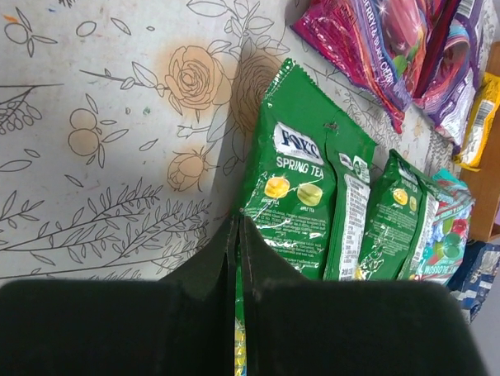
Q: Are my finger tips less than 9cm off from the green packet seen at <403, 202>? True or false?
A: false
